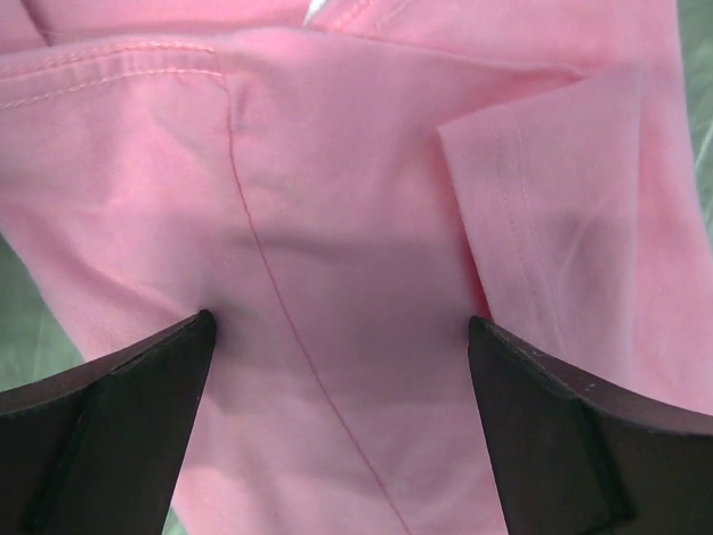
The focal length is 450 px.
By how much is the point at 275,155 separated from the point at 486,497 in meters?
0.141

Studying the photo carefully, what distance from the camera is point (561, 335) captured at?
0.151m

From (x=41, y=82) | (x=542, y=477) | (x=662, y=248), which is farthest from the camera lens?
(x=662, y=248)

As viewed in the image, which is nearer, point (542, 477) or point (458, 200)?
point (542, 477)

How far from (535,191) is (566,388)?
0.244 ft

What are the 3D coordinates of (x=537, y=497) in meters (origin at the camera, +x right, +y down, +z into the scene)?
(0.037, 0.047, 0.091)

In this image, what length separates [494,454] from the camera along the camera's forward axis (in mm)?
120

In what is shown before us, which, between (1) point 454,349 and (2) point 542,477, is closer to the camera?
(2) point 542,477

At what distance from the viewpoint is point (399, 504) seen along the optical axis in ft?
0.529

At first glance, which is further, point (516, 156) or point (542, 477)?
point (516, 156)

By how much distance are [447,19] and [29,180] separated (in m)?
0.133

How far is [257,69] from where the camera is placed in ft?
0.425

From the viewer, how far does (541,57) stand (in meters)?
0.135

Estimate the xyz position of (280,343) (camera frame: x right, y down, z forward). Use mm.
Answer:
(-25, 25, 149)

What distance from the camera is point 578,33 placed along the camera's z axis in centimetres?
13.4

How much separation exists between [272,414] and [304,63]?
11.3 centimetres

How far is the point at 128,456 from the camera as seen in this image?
9.5 centimetres

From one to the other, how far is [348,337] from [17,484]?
97mm

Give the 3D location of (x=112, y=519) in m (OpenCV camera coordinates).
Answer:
(-0.050, 0.052, 0.090)

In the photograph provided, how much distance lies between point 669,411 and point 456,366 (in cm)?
8.2

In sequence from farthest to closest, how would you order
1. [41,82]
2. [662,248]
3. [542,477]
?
[662,248] → [41,82] → [542,477]

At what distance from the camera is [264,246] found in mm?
140

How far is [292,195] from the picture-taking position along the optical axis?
0.136 meters
